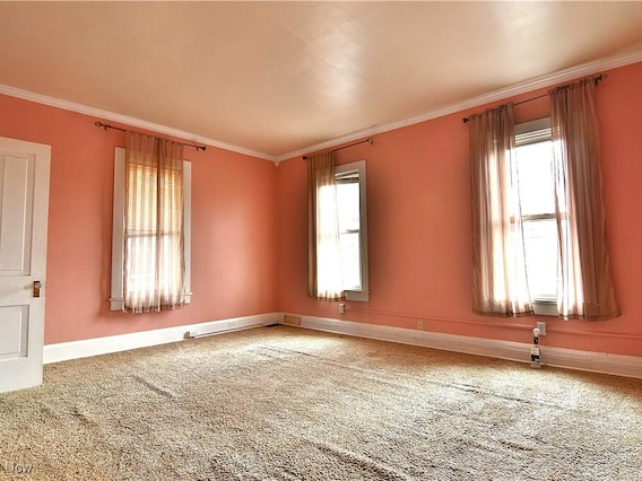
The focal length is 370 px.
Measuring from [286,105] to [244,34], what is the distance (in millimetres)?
1370

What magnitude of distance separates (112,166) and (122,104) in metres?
0.73

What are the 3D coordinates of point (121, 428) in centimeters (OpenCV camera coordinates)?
(-121, 115, 232)

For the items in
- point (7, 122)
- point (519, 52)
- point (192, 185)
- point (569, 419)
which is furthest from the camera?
point (192, 185)

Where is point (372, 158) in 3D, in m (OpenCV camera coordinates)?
(0.70, -1.11, 5.04)

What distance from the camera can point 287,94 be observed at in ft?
13.0

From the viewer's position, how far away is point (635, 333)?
308 cm

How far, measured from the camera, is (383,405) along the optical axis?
8.58ft

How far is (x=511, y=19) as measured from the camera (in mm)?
2721

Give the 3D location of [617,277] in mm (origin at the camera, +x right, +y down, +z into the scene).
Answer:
(2572, 317, 3176)

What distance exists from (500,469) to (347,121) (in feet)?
13.1

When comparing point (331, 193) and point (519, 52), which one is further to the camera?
point (331, 193)

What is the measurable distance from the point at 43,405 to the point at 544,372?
4023 mm

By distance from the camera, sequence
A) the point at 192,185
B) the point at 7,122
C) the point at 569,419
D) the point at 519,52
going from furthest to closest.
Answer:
the point at 192,185 → the point at 7,122 → the point at 519,52 → the point at 569,419

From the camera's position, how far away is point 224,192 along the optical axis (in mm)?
5569

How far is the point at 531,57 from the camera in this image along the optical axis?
3.22 metres

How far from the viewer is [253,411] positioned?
256 cm

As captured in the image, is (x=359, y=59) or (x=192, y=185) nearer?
(x=359, y=59)

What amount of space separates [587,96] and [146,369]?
15.7ft

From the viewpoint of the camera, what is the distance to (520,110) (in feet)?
12.5

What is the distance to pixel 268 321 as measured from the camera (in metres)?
6.02

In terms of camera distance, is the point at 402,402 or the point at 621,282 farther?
the point at 621,282

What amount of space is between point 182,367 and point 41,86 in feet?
10.1
